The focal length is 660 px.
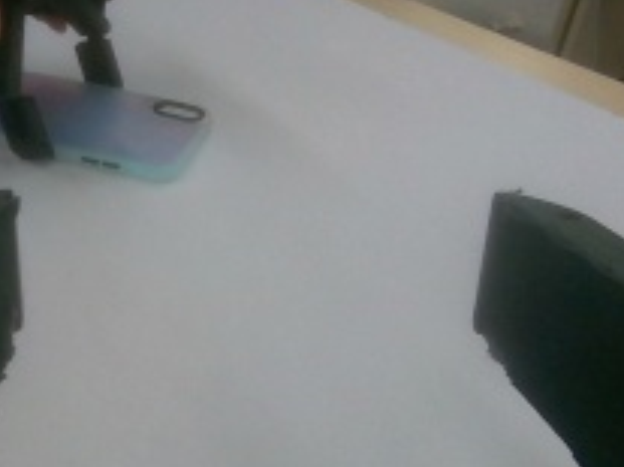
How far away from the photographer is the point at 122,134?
1.201ft

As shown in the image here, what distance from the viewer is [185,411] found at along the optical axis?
241mm

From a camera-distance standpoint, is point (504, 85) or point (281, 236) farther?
point (504, 85)

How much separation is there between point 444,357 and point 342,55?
0.286 meters

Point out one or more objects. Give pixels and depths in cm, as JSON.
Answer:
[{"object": "case", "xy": [116, 134], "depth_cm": 36.6}]

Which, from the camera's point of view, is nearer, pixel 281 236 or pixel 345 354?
pixel 345 354

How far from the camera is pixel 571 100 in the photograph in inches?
18.54

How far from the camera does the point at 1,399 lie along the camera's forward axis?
0.761 feet

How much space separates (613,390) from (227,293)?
219mm

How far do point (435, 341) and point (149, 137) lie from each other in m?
0.192

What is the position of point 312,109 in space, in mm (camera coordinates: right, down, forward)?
(-1, -80, 428)

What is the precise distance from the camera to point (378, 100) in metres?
0.446

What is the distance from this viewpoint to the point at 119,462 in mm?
222

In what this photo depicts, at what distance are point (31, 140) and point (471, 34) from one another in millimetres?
411

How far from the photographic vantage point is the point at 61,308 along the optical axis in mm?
271

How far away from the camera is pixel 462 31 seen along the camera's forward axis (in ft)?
1.969

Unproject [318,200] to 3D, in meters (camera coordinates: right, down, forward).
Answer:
(0.002, -0.018, 0.352)

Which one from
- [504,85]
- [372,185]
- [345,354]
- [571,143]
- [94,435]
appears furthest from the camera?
[504,85]
